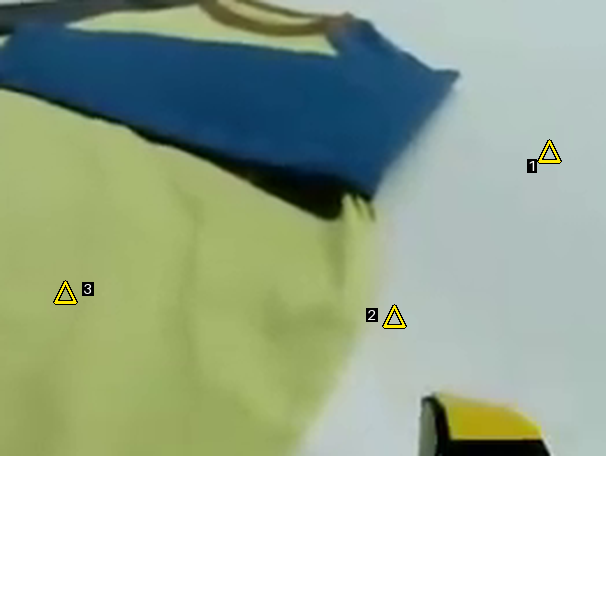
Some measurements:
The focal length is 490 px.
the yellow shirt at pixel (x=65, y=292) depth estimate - 16.7 cm.
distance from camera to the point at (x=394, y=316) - 19.6 cm.
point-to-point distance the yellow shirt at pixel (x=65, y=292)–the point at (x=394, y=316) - 12.8 cm.
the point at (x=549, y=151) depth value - 28.1 cm.
